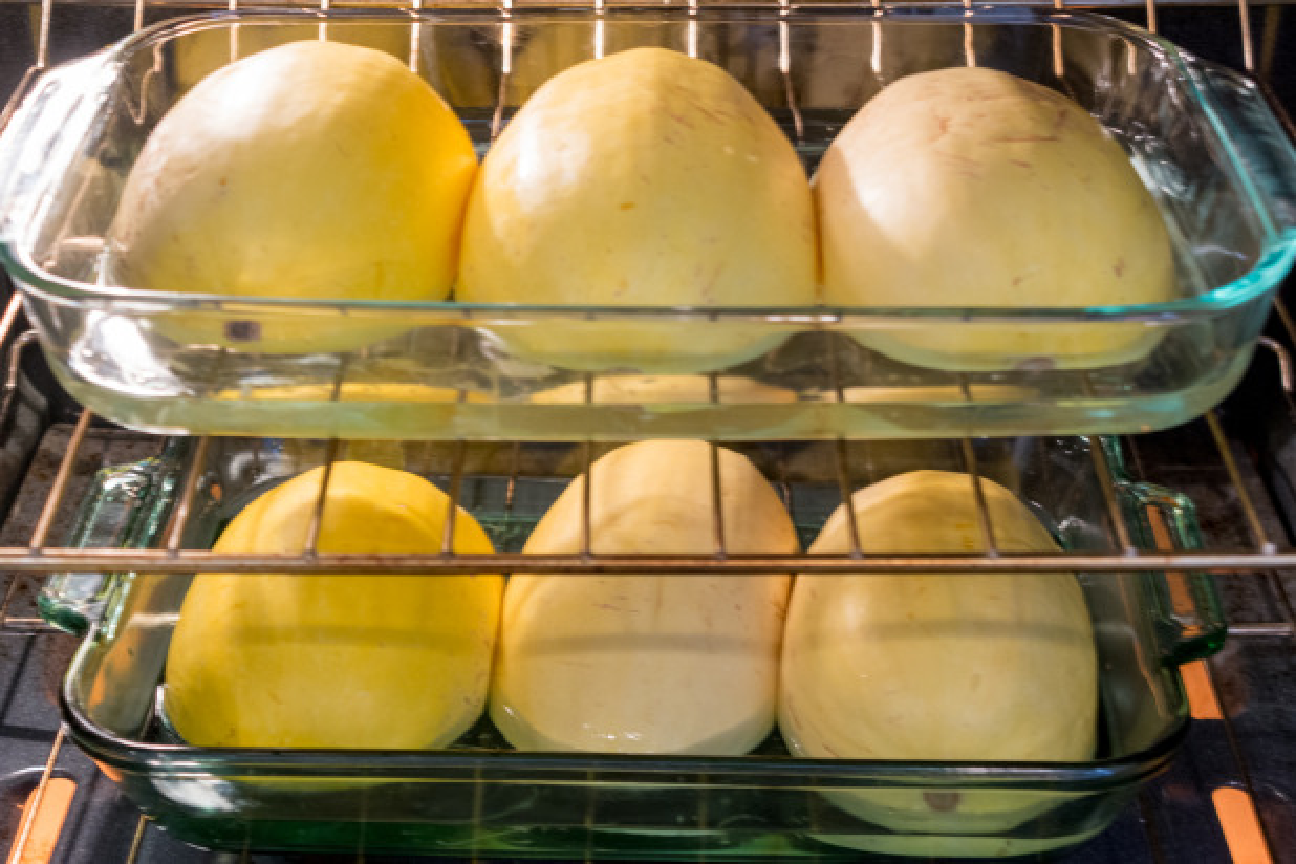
Measured from the camera, the glass dish handle at <112, 529> is 27.4 inches away.
To fit around the yellow squash at <298, 191>, the fingers should spread 4.5 inches.
The physical width of the glass dish handle at <112, 529> comes out to 1.0 inches.
